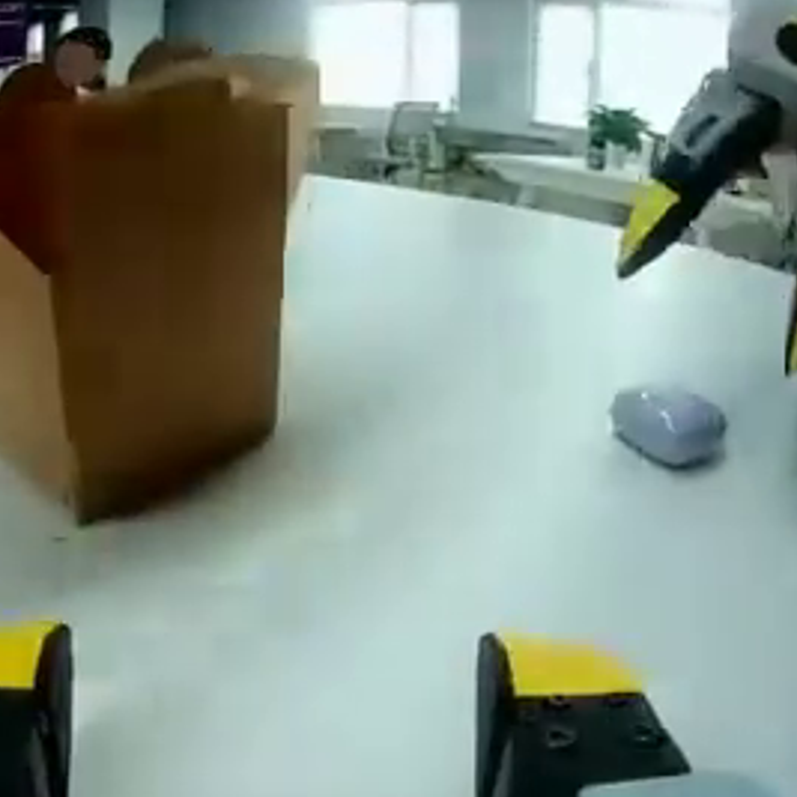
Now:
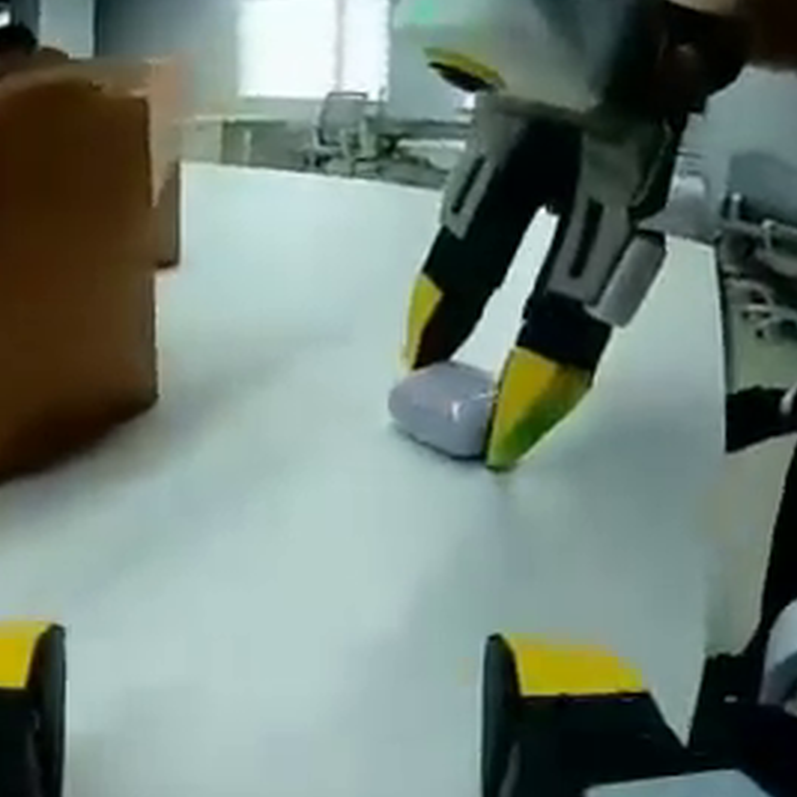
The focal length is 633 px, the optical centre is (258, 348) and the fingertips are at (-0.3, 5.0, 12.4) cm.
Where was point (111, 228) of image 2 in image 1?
[247, 241]
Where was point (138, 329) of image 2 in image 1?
[268, 350]
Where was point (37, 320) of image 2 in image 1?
[163, 340]
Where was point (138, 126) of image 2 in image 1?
[279, 134]
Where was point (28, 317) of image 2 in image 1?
[153, 336]
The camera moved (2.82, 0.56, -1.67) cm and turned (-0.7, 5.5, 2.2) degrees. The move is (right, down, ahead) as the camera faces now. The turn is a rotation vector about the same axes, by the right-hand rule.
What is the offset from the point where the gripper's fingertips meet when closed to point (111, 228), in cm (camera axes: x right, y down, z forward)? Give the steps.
Same point in image 1: (247, 241)
Lens distortion: too large to triangulate
Depth by eye ≈ 22.9 cm
Right of the camera ≈ -5.5 cm
Down from the camera ≈ -4.5 cm
From the fingertips = (right, down, depth) - fingertips = (-5.5, -4.5, 22.9) - (-0.3, 5.0, 12.4) = (-5.2, -9.5, 10.5) cm
Would closing now pinch that exact spot? no
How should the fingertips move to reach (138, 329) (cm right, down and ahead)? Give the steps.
Same point in image 1: (268, 350)
Lens distortion: small
With the camera's turn undone = (268, 350) rotated by (0.7, -5.5, -2.2) degrees = (207, 343)
Disparity in x = 207 - 138 = 69 px
Pixels from centre = 207 - 258 = -51 px
Depth = (focal length * move right - pixels from centre * move ahead) / disparity = (633 * 2.82 - (-51) * (-1.67)) / 69 = (1785.06 - 85.17) / 69 = 1699.89 / 69 = 24.6 cm
Right of the camera = (x - centre x) * depth / focal length = (138 - 258) * 24.6 / 633 = -4.7 cm
Down from the camera = (y - centre y) * depth / focal length = (329 - 348) * 24.6 / 633 = -0.7 cm
From the fingertips = (right, down, depth) - fingertips = (-4.7, -0.7, 24.6) - (-0.3, 5.0, 12.4) = (-4.4, -5.7, 12.2) cm
Would closing now pinch that exact spot? no
